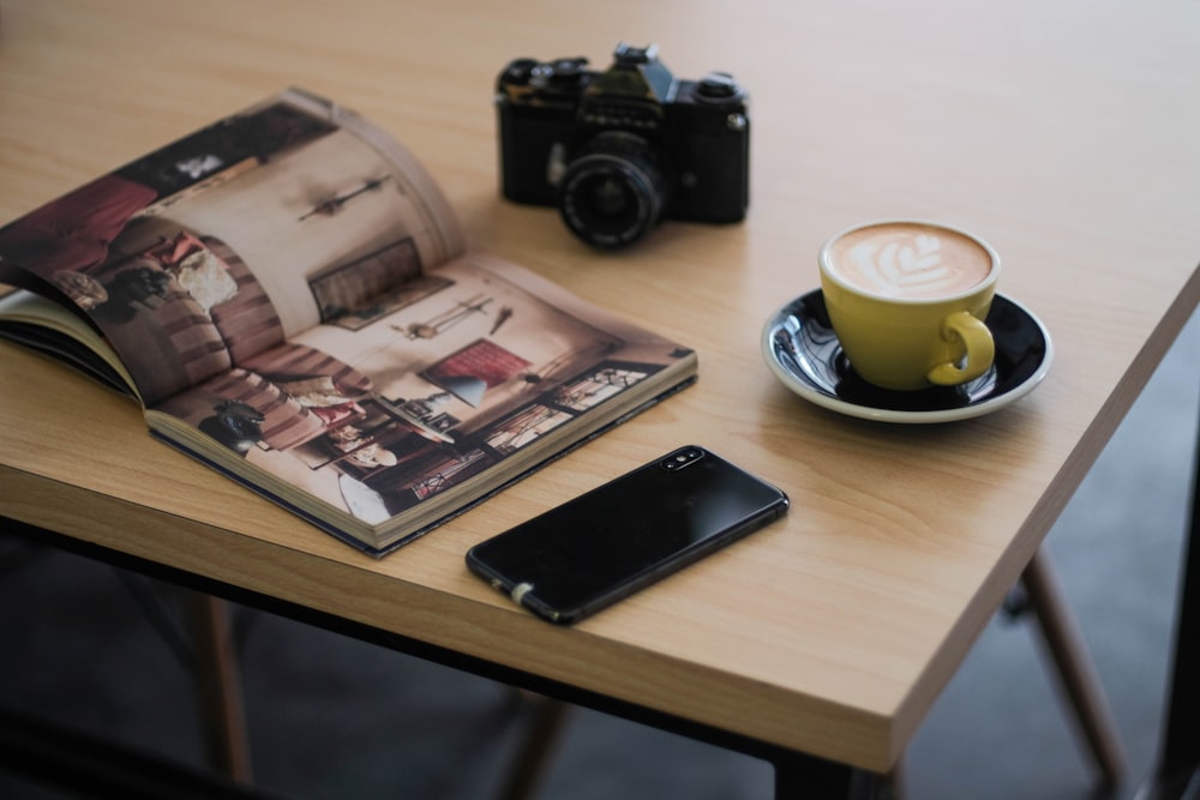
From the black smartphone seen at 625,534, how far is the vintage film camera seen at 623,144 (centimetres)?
It comes to 32.0 cm.
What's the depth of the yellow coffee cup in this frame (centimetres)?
It's roughly 105.6 cm from the lens.
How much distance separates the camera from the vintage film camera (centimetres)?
Roughly 125.1 cm from the viewpoint.
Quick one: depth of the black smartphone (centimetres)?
About 101.2 cm.
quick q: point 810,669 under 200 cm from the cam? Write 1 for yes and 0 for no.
1
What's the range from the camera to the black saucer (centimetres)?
110.2 cm.
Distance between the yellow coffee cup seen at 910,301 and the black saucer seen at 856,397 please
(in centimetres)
Estimated: 6.9 cm.
